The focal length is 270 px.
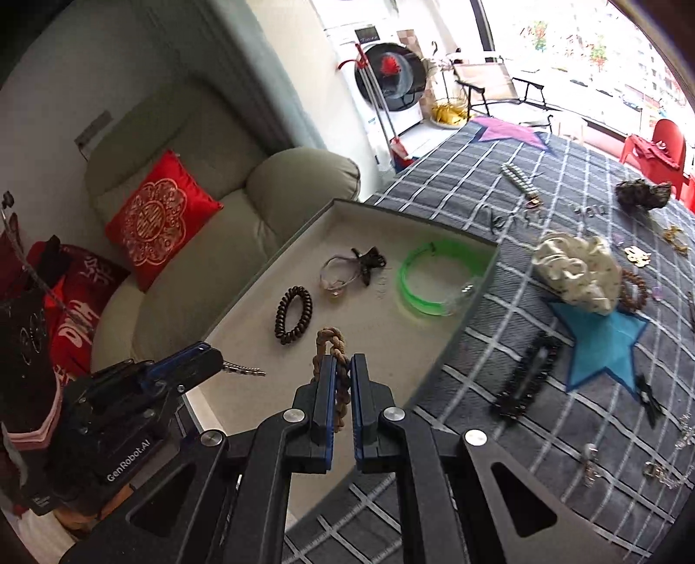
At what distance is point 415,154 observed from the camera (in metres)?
1.389

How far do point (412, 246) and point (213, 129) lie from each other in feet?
3.228

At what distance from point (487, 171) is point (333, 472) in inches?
15.84

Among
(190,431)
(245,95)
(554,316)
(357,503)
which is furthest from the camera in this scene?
(245,95)

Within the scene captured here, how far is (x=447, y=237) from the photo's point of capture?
23.6 cm

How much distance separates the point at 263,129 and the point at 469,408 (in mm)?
1044

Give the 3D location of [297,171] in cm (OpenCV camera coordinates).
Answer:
(-10.2, -30.2, 58.9)

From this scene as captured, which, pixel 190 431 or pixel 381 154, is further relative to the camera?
pixel 381 154

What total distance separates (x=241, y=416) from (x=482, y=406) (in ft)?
0.703

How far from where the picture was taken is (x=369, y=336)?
0.231 m

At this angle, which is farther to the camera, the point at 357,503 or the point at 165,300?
the point at 165,300

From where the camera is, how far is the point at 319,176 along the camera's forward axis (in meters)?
0.547

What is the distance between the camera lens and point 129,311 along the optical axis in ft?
2.154

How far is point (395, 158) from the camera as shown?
118.1 cm

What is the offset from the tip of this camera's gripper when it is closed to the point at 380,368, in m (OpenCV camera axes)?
(0.032, 0.022, 0.082)

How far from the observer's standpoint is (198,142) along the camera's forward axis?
0.794m

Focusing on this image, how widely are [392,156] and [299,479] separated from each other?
1.363 metres

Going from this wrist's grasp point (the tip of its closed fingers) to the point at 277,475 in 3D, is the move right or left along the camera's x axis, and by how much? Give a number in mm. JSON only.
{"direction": "left", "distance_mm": 17}

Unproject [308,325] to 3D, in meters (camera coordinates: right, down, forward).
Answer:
(-0.031, 0.028, 0.260)

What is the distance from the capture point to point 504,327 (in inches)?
7.55

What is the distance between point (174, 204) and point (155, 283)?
0.265 m

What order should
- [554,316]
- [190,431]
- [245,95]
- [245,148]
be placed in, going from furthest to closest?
[245,148], [245,95], [190,431], [554,316]

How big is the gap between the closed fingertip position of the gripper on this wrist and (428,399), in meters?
0.095

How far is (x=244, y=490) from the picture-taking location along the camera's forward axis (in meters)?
0.049

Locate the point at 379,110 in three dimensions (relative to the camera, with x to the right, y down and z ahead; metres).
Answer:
(0.181, -0.856, 1.003)

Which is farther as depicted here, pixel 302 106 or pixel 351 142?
pixel 351 142

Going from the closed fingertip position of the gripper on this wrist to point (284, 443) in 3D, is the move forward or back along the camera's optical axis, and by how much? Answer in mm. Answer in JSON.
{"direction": "back", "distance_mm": 62}
